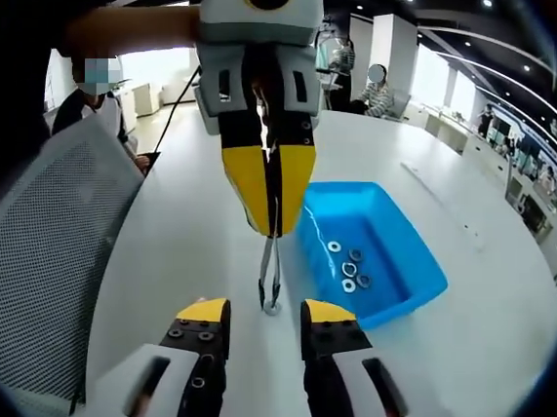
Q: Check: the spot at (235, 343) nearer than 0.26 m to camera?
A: yes
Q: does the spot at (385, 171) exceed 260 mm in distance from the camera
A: yes
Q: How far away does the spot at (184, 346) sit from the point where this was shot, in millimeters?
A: 61
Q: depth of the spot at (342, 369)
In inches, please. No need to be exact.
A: 2
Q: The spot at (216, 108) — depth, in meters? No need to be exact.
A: 0.10
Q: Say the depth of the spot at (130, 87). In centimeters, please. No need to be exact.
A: 259
